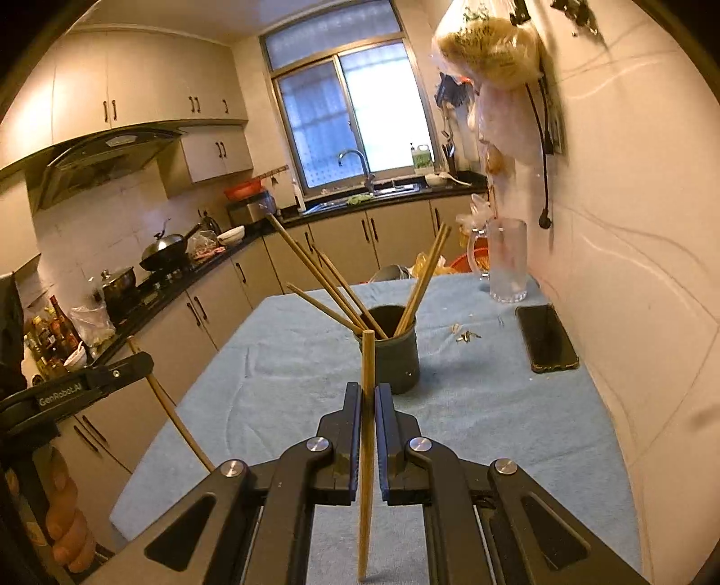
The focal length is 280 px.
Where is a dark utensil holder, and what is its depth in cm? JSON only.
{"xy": [396, 354], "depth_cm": 33.5}
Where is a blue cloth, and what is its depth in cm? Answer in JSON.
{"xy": [263, 394], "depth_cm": 42.4}
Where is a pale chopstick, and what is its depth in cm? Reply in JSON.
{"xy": [363, 309], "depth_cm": 37.3}
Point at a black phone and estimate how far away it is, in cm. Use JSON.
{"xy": [551, 352], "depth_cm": 34.3}
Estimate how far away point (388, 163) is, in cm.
189.2
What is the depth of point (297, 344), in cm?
53.2
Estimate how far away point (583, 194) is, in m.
0.387
